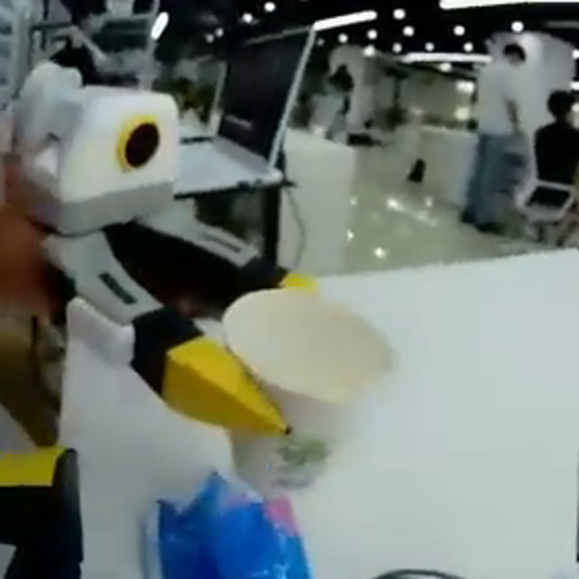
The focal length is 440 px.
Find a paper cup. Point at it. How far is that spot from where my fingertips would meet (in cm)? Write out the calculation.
Where the fingertips would meet: pixel (360, 443), depth ≈ 12.8 cm
Paper cup: pixel (312, 354), depth ≈ 16.7 cm
Forward = object depth - fingertip depth = 16.7 - 12.8 = 3.9 cm
Right of the fingertips ≈ -1.6 cm
Down from the fingertips ≈ -2.1 cm
Distance = sqrt(forward^2 + right^2 + down^2) = sqrt(3.9^2 + (-1.6)^2 + (-2.1)^2) = 4.7 cm
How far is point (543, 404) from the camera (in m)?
0.42
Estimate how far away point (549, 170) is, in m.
2.68
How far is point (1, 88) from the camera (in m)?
2.86
